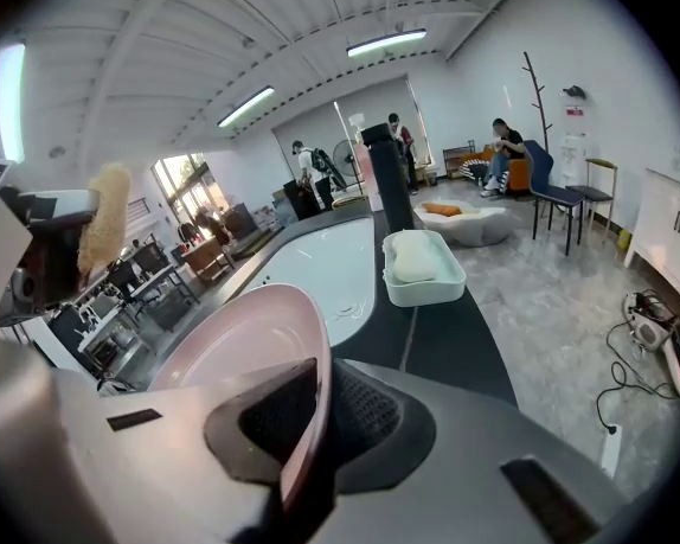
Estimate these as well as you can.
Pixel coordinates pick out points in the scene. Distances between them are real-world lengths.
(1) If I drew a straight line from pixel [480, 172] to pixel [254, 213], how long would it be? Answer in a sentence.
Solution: Pixel [254, 213] lies at a distance from pixel [480, 172] of about 524.0 centimetres.
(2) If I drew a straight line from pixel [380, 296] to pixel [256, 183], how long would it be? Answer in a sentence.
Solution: Pixel [256, 183] lies at a distance from pixel [380, 296] of about 543.7 centimetres.
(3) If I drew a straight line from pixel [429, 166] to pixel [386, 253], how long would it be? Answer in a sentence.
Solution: Pixel [386, 253] lies at a distance from pixel [429, 166] of about 446.7 centimetres.
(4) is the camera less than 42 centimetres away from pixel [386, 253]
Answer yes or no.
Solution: yes
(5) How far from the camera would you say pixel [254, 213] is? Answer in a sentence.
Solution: The z-distance from the camera to pixel [254, 213] is 460.7 centimetres.
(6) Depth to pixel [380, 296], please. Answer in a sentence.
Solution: Pixel [380, 296] lies at roughly 20.6 centimetres from the camera.
